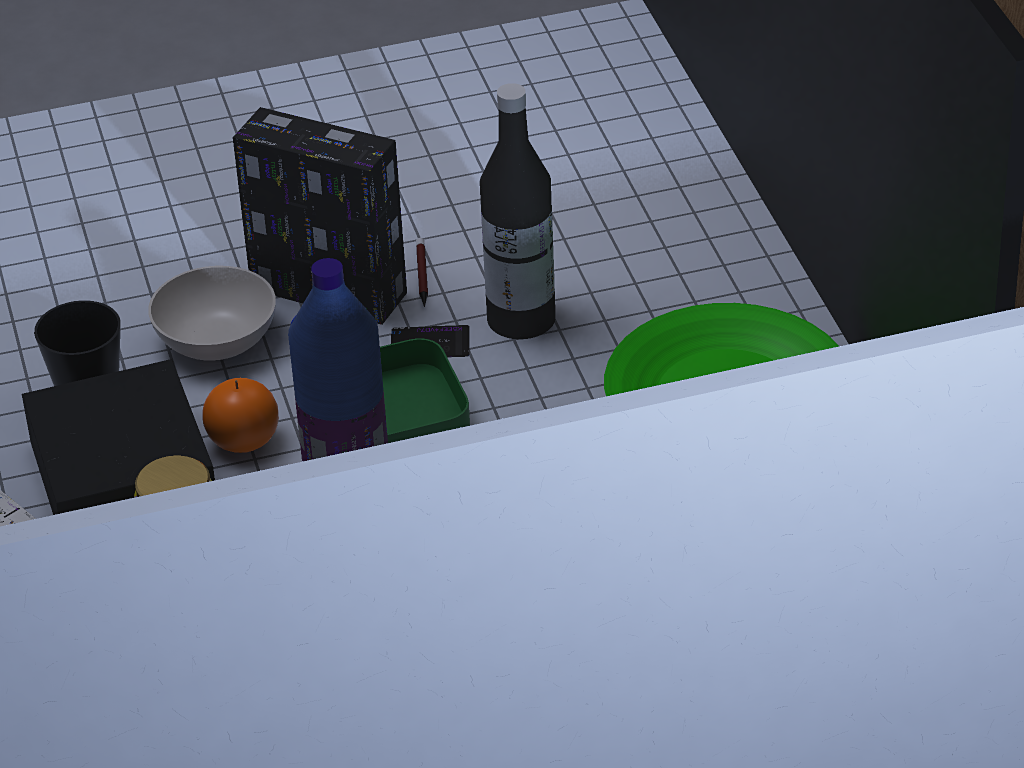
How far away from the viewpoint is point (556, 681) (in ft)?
7.76

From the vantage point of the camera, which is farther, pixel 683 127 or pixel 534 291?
pixel 683 127

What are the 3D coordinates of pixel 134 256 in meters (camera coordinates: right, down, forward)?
(-0.431, -0.146, 3.362)

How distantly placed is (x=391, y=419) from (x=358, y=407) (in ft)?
0.78

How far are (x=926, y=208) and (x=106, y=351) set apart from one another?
0.87m

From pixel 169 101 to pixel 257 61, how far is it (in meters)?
1.61

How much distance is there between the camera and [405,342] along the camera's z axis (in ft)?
10.39

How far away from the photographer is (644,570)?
2313mm

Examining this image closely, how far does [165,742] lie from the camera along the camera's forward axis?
2284 mm

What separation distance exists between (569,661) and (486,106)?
1336mm

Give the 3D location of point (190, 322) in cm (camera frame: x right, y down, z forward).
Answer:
(-35.5, -6.8, 325.6)

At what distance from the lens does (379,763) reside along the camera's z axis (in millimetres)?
2366

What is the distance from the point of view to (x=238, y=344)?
124.69 inches

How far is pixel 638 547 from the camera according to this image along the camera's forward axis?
229.6 cm

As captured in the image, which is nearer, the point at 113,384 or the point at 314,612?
the point at 314,612

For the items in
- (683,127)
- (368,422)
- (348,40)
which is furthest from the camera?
(348,40)

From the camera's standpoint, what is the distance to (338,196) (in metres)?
3.16
